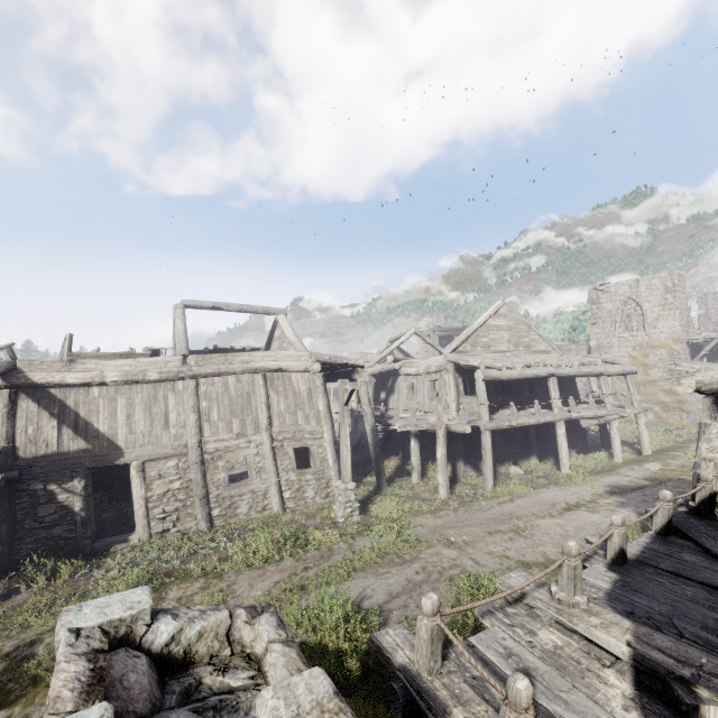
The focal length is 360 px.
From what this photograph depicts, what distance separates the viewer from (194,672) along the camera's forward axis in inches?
92.6

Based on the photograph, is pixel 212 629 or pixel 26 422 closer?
pixel 212 629

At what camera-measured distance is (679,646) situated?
3783mm

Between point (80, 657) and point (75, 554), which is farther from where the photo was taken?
point (75, 554)

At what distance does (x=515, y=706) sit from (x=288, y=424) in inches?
463

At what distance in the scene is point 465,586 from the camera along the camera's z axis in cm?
779

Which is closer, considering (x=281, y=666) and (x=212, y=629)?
(x=281, y=666)

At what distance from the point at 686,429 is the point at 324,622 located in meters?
30.0

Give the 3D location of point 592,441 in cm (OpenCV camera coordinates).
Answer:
(1585, 559, 2433)

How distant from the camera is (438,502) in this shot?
43.9ft

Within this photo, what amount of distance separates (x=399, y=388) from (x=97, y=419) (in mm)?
15221

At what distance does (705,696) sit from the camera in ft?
10.7

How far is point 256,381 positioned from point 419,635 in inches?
426

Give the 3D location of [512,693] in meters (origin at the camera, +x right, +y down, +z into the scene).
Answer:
(1.17, 2.56, 2.75)

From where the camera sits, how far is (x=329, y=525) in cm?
1192

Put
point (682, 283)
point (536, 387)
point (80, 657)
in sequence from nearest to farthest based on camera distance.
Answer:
point (80, 657) → point (536, 387) → point (682, 283)

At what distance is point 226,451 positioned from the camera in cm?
1266

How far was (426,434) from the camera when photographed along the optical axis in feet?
63.4

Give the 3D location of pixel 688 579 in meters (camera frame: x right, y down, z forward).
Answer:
(4.61, 3.09, 5.03)

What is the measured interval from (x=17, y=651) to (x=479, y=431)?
16893 millimetres

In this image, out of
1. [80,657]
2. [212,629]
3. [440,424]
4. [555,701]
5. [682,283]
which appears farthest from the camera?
[682,283]

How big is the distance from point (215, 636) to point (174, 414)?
35.8ft

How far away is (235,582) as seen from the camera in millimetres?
8469
